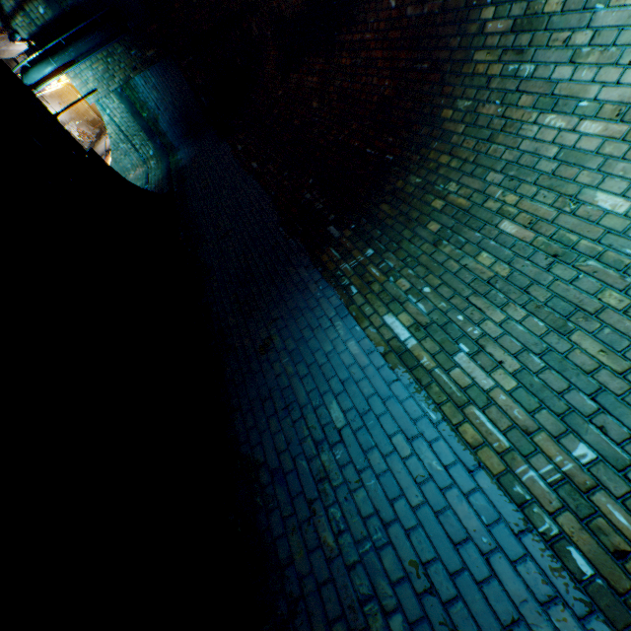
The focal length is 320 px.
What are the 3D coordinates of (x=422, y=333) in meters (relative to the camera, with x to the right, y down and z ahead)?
(0.80, 0.14, 2.35)

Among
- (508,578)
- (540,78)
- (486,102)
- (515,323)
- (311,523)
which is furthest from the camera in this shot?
(486,102)

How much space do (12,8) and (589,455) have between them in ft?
42.2

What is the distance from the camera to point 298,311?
3.08 meters

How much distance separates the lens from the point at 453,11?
2.97 m

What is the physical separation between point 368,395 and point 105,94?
36.6 feet

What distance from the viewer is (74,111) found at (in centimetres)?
2209

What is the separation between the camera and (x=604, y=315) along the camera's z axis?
179 centimetres

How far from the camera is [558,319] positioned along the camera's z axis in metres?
1.92

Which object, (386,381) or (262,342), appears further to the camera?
(262,342)

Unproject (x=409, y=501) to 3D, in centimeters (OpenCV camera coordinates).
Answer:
(53, 104, 176)

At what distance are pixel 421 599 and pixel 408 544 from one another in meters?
0.22

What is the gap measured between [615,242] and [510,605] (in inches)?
78.6

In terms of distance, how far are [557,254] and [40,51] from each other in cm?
1136

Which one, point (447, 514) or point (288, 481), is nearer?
point (447, 514)

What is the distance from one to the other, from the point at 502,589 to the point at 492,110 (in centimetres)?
328

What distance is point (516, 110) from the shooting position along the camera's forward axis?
2.50 meters

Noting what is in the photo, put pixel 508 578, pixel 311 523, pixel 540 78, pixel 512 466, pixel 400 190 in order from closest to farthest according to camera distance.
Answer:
1. pixel 508 578
2. pixel 512 466
3. pixel 311 523
4. pixel 540 78
5. pixel 400 190

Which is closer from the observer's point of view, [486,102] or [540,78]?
[540,78]

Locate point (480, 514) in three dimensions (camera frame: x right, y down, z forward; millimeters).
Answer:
(839, 1009, 1603)

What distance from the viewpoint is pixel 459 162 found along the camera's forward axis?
2.86m

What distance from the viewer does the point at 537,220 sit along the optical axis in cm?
223

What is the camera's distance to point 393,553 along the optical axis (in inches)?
65.1
